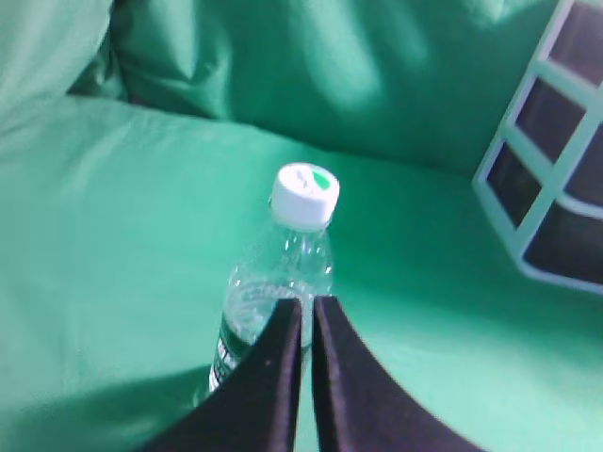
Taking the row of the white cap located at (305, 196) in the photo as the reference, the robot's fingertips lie below it.
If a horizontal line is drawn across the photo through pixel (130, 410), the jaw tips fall above it.
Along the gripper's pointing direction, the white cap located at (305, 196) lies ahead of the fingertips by 10.5 centimeters.
